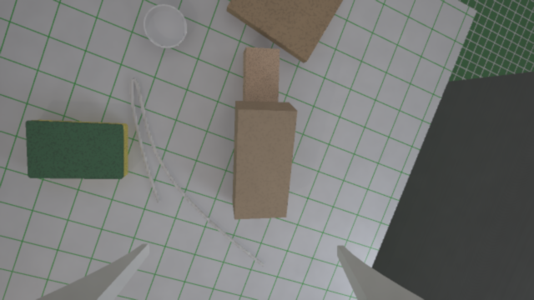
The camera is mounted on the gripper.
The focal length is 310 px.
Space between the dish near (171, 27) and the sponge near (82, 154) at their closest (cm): 11.2cm
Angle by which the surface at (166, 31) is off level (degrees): 0°
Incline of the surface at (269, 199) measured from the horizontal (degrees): 14°
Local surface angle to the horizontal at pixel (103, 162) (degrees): 0°
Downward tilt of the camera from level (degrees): 77°
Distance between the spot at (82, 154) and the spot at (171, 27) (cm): 20.1cm
